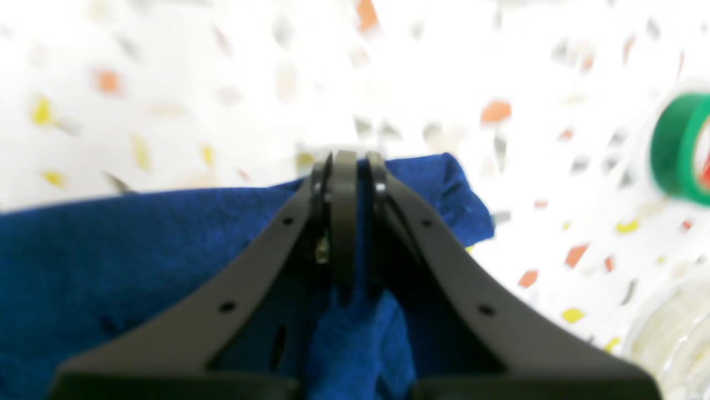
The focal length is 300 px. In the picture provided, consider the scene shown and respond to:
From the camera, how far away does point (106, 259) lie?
0.337 feet

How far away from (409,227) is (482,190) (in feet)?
0.203

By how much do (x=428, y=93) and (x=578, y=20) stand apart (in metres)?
0.064

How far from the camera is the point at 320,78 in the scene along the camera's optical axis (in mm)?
109

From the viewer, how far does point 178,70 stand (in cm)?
10.3

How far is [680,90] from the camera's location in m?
0.127

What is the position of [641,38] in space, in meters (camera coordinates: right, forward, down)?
(0.114, 0.119, -0.064)

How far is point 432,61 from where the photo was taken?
11.1 centimetres

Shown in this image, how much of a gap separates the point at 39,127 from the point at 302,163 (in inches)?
3.51

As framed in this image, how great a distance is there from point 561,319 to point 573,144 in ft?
0.283

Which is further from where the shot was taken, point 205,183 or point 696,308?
point 696,308

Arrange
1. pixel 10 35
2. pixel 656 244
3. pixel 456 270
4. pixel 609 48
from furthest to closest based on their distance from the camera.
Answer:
pixel 656 244 > pixel 609 48 > pixel 10 35 > pixel 456 270

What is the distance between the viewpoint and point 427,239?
0.076 m

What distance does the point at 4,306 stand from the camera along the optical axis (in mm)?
100

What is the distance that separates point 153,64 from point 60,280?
0.079 metres

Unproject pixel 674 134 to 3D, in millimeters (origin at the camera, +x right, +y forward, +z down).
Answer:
(133, 125, -28)

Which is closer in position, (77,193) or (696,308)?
(77,193)

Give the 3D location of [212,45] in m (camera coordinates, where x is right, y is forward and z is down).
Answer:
(-0.048, 0.102, -0.052)

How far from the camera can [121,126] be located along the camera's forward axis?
0.344 ft

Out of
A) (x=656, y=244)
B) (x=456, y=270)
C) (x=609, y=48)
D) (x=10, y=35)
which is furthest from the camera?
(x=656, y=244)

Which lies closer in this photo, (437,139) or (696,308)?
(437,139)

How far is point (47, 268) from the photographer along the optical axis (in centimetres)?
10.0
